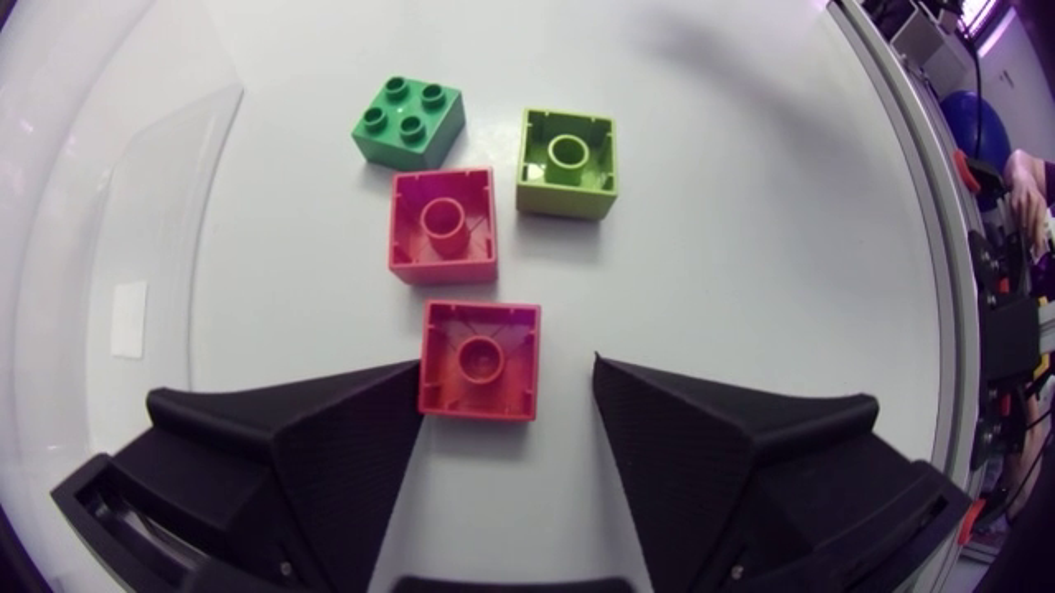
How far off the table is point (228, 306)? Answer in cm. 0.0 cm.
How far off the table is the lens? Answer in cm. 12.3 cm.
